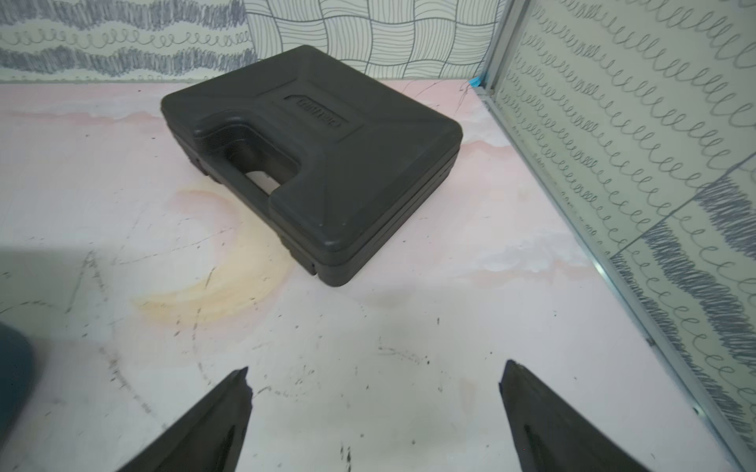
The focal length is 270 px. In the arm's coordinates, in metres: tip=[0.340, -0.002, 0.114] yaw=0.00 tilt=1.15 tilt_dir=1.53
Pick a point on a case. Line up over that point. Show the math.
Case: at (358, 151)
Spot straight below the gripper: (363, 417)
Gap right in the picture ≈ -0.012 m
Gap up in the picture ≈ 0.162 m
Picture right, in the arm's axes = (cos(yaw), sin(yaw)) = (cos(0.00), sin(0.00)) = (1.000, 0.000)
Picture up, in the arm's axes = (-sin(yaw), cos(yaw)) = (0.000, 1.000)
Move = gap right · picture right + gap up · picture up = -0.012 · (1.000, 0.000) + 0.162 · (0.000, 1.000) = (-0.012, 0.162) m
Target = tip + move = (0.340, -0.002) + (-0.012, 0.162) = (0.328, 0.160) m
Length of the move = √((-0.012)² + 0.162²) = 0.162 m
Lined up before moving (within 0.02 m)? 0.162 ≥ 0.02, so no
